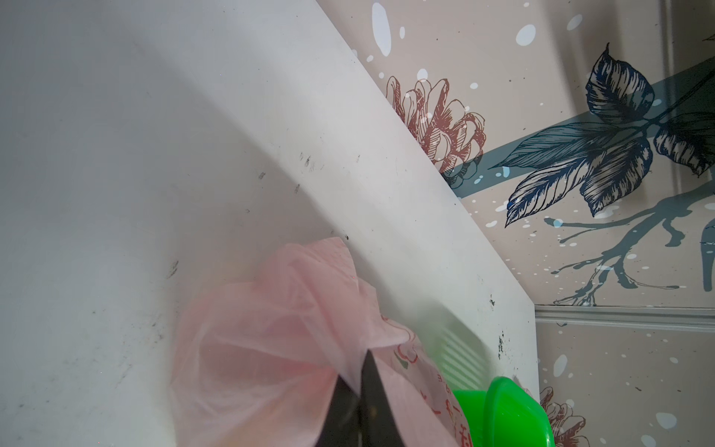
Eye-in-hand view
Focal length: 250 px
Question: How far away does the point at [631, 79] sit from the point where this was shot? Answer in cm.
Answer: about 34.4 cm

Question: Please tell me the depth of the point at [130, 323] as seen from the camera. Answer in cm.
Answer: about 16.8 cm

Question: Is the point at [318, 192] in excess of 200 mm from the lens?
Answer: yes

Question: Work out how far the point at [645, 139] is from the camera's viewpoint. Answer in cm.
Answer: about 39.3 cm

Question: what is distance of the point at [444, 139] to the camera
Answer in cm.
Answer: about 49.3 cm

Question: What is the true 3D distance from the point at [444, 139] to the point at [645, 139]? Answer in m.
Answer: about 0.300 m

